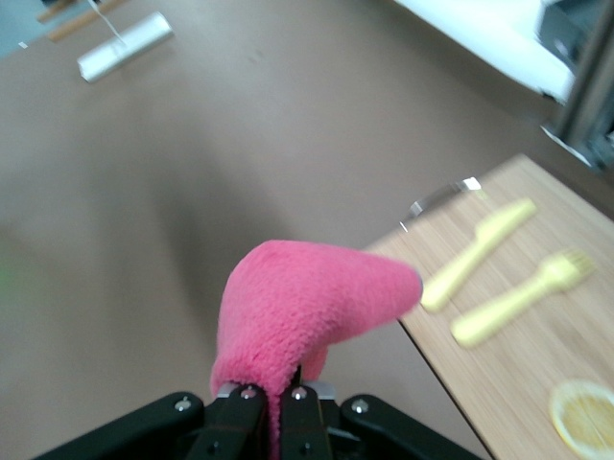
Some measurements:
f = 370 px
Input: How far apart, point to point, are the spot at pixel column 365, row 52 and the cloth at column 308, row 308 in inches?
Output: Roughly 24.0 inches
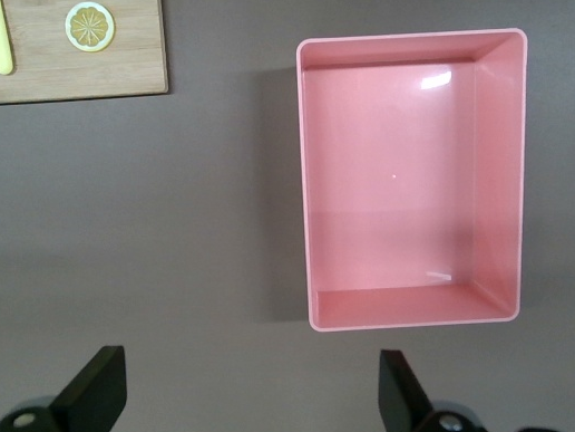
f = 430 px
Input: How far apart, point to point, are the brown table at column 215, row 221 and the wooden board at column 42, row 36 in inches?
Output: Roughly 12.3 inches
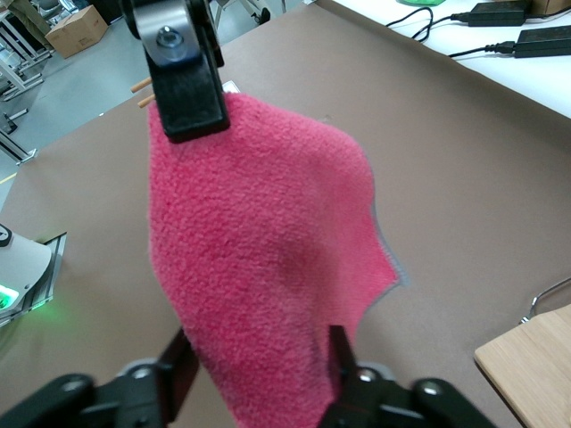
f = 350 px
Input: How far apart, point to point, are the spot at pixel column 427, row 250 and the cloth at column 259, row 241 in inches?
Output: Roughly 14.7 inches
